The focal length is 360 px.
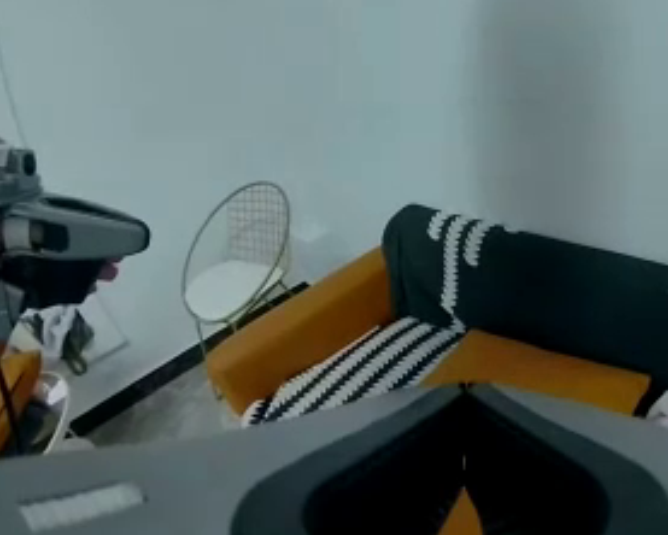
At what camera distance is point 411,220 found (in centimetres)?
104.8

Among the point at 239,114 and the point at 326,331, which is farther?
the point at 239,114

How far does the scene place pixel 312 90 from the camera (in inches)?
47.13

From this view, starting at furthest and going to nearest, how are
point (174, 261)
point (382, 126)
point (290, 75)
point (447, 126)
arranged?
point (174, 261) > point (290, 75) > point (382, 126) > point (447, 126)

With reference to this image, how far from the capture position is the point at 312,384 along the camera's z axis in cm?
101.7

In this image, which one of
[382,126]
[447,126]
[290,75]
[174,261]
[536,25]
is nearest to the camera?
[536,25]

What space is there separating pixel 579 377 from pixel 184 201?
1.617m

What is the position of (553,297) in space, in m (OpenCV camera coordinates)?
(0.464, 0.080, 0.695)

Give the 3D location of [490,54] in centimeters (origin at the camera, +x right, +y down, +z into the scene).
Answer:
(29.7, -43.9, 61.6)

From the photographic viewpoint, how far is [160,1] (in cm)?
130.3

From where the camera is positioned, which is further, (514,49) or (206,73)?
(206,73)

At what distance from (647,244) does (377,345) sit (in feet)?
2.480

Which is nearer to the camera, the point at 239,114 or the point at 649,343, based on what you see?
the point at 649,343

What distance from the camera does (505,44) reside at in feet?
1.897

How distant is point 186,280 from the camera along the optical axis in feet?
5.673

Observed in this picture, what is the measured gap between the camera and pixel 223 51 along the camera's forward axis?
1474mm

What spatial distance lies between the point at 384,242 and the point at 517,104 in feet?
2.007

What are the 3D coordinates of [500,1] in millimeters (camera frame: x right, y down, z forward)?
(288, -518, 537)

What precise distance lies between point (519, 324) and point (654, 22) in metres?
0.694

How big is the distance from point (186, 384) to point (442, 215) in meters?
1.519

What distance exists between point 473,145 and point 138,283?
155.3cm

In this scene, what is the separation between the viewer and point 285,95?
135.4cm

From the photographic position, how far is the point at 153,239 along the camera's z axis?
165.6 cm
